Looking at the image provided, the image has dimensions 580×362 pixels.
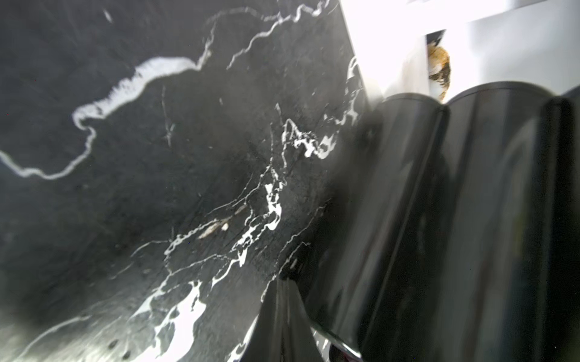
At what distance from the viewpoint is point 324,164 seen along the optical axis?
6.77 inches

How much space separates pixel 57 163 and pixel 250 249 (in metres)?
0.094

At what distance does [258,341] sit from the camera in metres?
0.059

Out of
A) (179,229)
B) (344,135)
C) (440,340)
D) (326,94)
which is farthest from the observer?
(344,135)

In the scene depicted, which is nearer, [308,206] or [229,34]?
[229,34]

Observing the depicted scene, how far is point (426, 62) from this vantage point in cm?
28.4

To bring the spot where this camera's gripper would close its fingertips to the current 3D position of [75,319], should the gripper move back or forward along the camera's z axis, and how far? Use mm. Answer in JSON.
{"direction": "back", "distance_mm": 21}

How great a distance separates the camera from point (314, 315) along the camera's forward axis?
138 millimetres

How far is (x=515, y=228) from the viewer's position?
0.405 feet

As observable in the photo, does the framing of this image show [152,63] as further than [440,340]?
No

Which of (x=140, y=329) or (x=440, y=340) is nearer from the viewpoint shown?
(x=140, y=329)

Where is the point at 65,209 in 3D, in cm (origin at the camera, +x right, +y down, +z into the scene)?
(-7.4, 1.0, 6.8)

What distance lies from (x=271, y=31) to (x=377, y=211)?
13.7cm

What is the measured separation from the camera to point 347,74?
0.178 m

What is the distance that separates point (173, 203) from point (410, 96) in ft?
0.688

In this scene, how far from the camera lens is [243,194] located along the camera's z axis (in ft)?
0.389

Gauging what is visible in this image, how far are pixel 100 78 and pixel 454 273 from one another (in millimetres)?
197

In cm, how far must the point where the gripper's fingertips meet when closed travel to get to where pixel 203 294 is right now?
4.6

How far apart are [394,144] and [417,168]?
0.088 ft

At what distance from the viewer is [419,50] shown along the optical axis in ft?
0.843

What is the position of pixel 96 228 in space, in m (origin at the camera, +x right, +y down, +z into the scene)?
(-0.069, 0.018, 0.075)

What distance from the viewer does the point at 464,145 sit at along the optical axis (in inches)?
6.04

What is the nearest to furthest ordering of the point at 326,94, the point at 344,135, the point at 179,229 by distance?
the point at 179,229, the point at 326,94, the point at 344,135

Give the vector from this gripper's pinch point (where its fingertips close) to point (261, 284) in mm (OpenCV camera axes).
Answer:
(-15, 19, 44)

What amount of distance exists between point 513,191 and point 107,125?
0.219m

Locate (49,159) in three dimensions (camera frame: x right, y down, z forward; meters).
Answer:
(-0.074, -0.005, 0.064)

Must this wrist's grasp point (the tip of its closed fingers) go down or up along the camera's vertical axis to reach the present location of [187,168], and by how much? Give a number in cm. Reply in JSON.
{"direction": "up", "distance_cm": 5.4}
